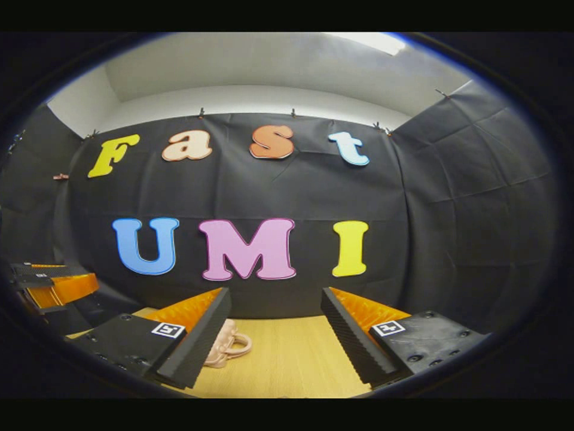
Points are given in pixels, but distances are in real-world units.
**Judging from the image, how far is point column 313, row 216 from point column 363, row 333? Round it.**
69cm

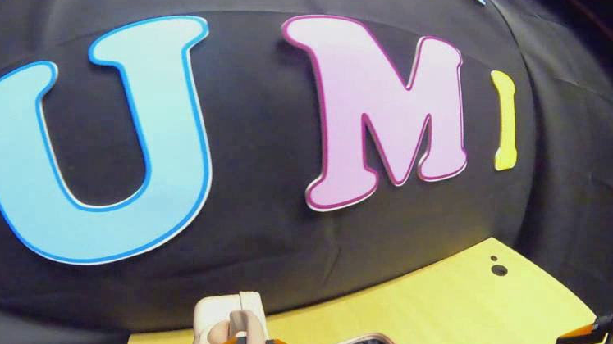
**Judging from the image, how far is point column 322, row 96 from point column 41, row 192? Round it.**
36cm

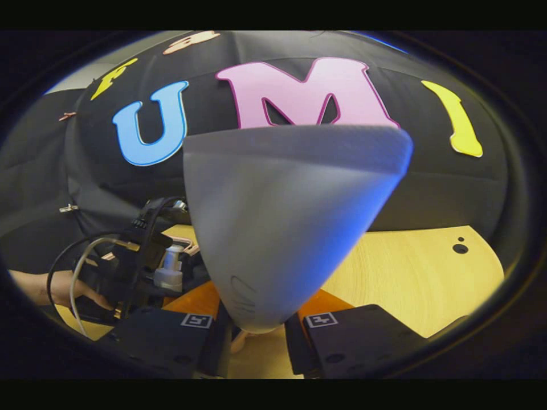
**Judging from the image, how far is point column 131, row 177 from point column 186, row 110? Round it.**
36cm

